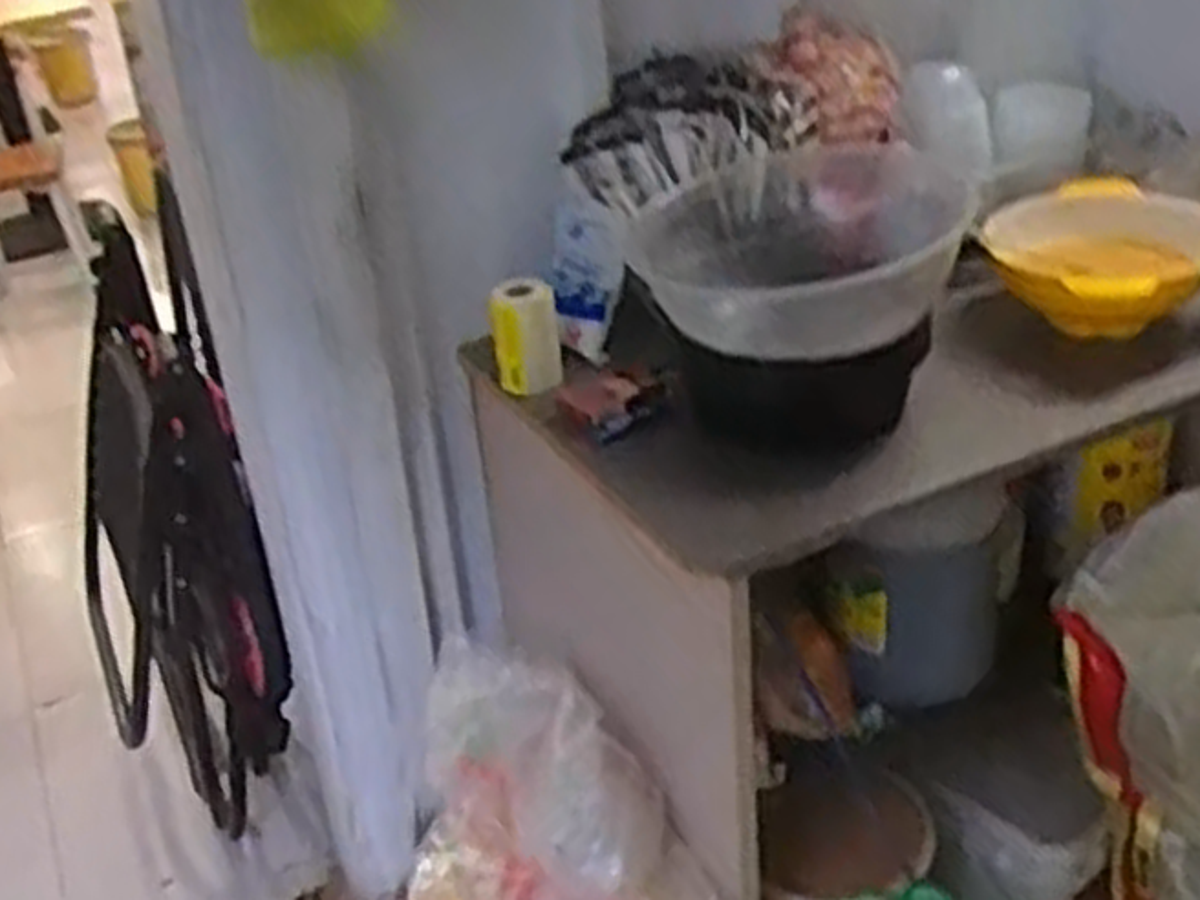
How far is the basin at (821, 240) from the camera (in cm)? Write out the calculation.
Edges: (625, 263), (978, 203)
Physical size ≈ 31.0 cm
Apparent size = √((978 − 625)² + (263 − 203)²) = 358 px
Focal length ≈ 1450 px
Distance = focal length × physical size ÷ apparent size = 1450 × 31.0 ÷ 358 = 125.6 cm
